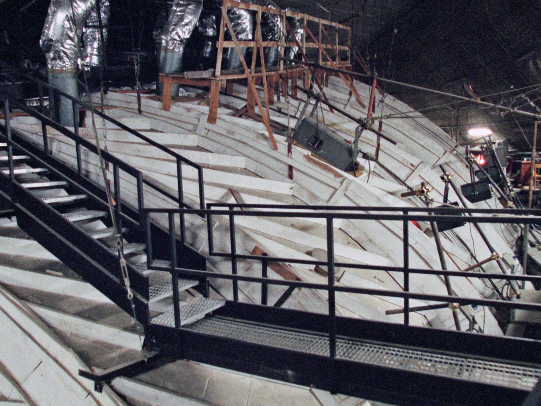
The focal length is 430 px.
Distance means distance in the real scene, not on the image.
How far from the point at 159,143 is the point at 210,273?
2.69 m

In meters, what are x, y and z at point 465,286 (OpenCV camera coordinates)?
(2.55, 1.09, 5.53)

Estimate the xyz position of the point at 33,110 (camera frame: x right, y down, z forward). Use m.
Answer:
(-2.36, -0.92, 4.45)

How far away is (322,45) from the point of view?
1006 centimetres

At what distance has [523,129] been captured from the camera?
13696 millimetres

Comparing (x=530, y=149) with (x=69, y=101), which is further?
(x=530, y=149)

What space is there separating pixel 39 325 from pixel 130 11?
796 centimetres

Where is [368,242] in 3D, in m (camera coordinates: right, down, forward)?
(1.21, 0.48, 5.26)

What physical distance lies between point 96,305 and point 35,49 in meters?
7.90

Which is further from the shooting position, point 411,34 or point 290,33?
point 411,34

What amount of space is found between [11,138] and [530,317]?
6.49 meters

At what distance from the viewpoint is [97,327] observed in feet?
13.5

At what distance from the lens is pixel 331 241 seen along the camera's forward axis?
2583mm

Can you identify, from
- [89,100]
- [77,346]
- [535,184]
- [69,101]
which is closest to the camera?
[89,100]

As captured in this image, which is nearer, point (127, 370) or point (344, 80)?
point (127, 370)

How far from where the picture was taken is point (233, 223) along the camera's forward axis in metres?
3.32

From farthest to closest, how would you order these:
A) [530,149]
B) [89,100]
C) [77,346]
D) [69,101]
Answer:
[530,149] > [69,101] > [77,346] > [89,100]

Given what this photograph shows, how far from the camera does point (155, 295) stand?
12.1 feet

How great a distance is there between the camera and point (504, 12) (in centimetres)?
1050

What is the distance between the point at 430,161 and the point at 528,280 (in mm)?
7866

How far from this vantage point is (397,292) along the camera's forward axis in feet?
8.94

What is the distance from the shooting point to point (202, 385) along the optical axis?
3.97 meters

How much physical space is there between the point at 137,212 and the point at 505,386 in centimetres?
404
